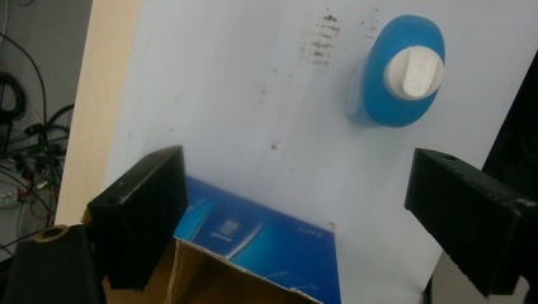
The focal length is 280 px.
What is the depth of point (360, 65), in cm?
35.1
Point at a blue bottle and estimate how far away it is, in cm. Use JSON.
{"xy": [404, 67], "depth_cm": 16.7}
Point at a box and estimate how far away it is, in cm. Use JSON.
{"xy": [256, 256], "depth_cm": 26.2}
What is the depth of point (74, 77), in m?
1.16
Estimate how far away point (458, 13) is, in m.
0.32
